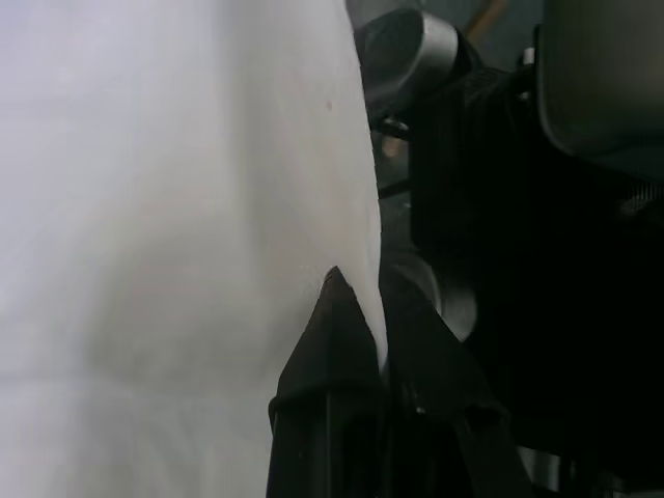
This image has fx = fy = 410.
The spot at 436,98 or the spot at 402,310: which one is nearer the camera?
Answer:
the spot at 402,310
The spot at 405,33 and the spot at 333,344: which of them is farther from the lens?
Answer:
the spot at 405,33
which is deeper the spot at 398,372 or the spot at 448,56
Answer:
the spot at 448,56
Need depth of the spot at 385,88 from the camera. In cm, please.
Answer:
35.4cm
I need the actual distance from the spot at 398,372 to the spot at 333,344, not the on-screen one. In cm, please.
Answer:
1.1cm
